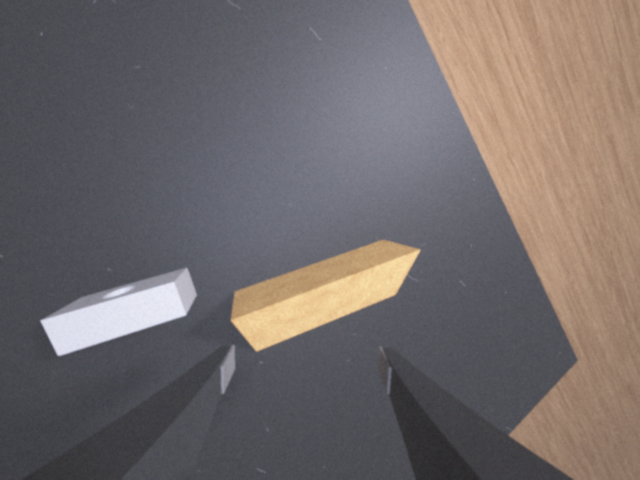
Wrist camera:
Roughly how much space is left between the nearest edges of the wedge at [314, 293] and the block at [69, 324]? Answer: 2.5 centimetres.
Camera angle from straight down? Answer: 18°.
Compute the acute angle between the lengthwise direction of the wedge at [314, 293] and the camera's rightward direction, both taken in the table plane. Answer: 16°.
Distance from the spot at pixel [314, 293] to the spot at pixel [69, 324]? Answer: 12.8 centimetres.
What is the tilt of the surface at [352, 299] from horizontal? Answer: 43°.
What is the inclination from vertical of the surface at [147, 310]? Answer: 90°.
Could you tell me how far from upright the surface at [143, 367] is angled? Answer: 90°.
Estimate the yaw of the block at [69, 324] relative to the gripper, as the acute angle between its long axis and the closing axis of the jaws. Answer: 15°.
